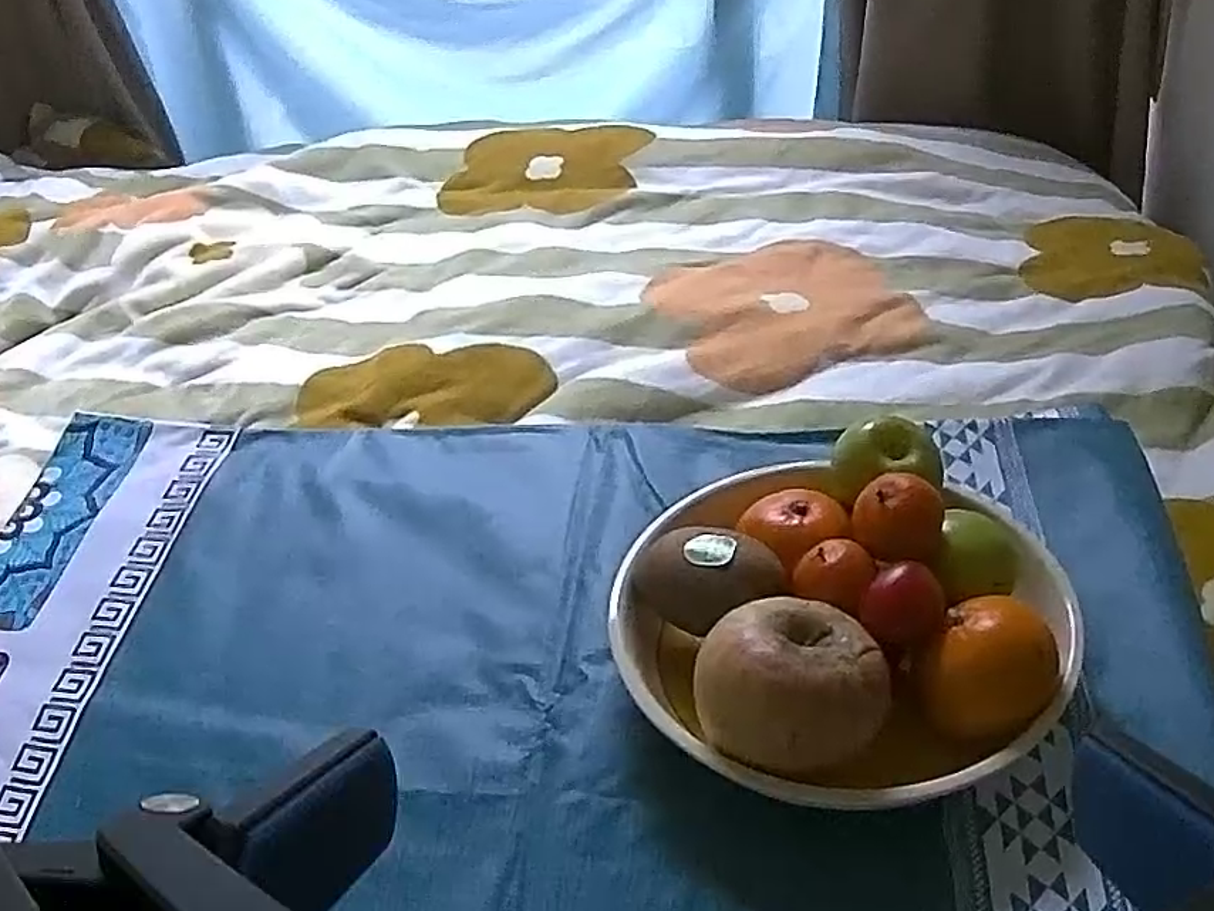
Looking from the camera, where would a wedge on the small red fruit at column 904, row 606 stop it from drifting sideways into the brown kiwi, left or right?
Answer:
left
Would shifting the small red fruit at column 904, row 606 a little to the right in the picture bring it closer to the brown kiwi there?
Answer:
no
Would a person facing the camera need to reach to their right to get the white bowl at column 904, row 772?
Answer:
no
